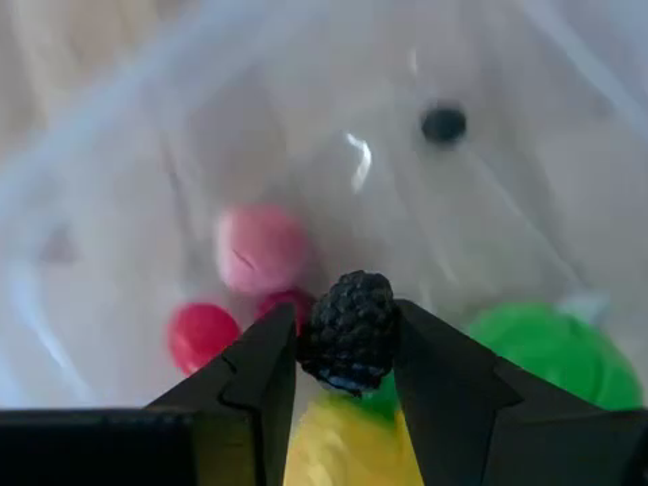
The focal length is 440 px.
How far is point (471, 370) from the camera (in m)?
0.069
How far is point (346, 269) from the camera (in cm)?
16.3
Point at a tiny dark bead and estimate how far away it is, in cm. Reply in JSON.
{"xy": [444, 124], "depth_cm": 16.2}
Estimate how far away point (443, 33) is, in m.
0.165
